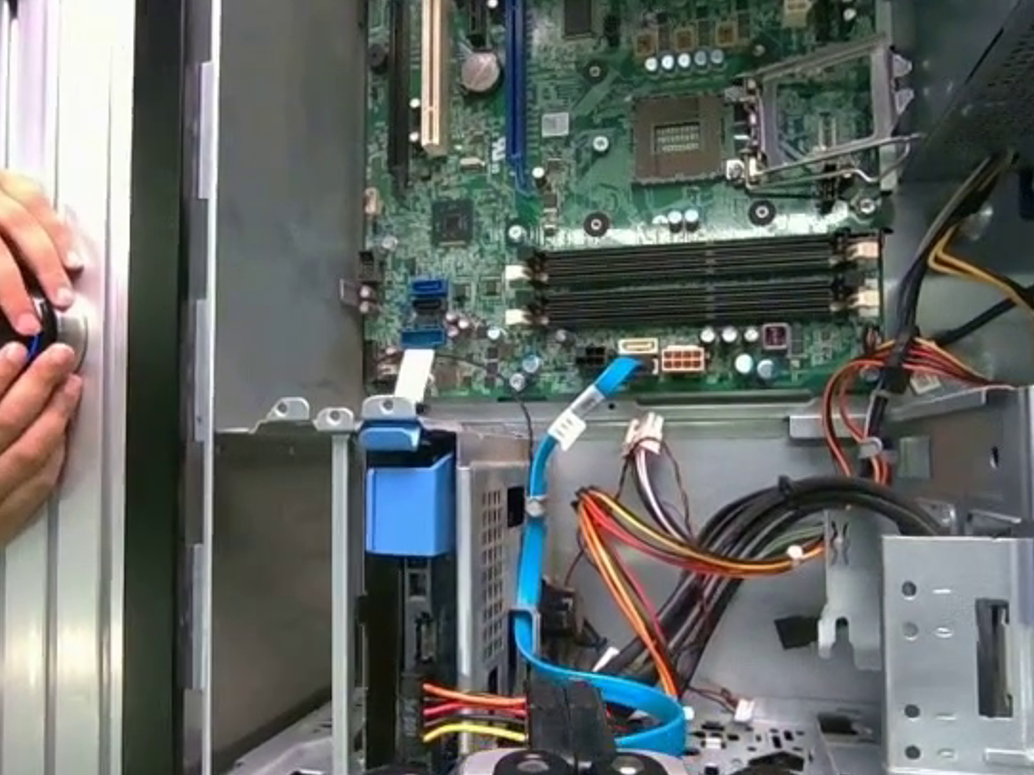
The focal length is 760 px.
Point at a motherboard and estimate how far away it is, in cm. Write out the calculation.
Position in the image: (626, 159)
Endpoints: (369, 176), (884, 176)
Apparent size = 884 - 369 = 515 px
Real size ~ 24.2 cm
Depth = focal length * real size / apparent size = 760 * 24.2 / 515 = 35.7 cm
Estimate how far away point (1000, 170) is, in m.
0.303
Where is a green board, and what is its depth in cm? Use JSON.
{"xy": [611, 16], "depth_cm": 35.2}
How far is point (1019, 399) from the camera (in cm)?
18.7
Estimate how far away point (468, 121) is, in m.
0.376
